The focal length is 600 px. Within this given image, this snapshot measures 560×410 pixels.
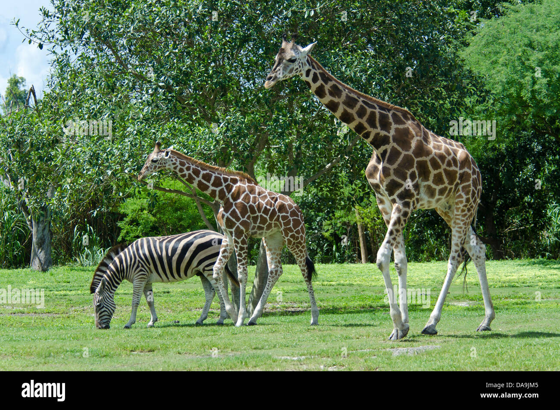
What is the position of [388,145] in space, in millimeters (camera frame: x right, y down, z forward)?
(1596, -879, 8844)

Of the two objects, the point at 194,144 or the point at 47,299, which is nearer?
the point at 194,144

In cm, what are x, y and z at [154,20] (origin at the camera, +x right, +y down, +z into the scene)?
(-255, -373, 1218)

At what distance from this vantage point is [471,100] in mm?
16234

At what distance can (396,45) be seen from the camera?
12.7 m

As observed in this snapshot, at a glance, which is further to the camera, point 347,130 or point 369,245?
point 369,245

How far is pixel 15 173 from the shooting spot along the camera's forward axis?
637 inches

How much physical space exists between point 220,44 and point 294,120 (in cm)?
228

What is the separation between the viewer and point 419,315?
39.1ft

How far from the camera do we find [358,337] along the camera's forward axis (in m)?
9.23

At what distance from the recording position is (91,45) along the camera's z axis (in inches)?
530

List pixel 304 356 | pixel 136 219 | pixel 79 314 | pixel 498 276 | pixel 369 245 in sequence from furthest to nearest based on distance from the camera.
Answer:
pixel 369 245
pixel 136 219
pixel 498 276
pixel 79 314
pixel 304 356

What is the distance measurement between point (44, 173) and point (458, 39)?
448 inches

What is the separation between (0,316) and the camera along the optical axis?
44.0 feet

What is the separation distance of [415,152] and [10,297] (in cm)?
1225

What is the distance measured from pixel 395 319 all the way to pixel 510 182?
730 inches

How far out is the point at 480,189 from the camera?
9602 millimetres

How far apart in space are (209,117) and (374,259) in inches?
715

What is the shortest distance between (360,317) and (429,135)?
4315mm

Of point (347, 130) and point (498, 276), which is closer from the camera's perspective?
point (347, 130)

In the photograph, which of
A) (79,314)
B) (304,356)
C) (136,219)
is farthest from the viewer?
(136,219)

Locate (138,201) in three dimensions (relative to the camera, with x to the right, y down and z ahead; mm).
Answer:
(-5433, -149, 23141)

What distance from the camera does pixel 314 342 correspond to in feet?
29.2
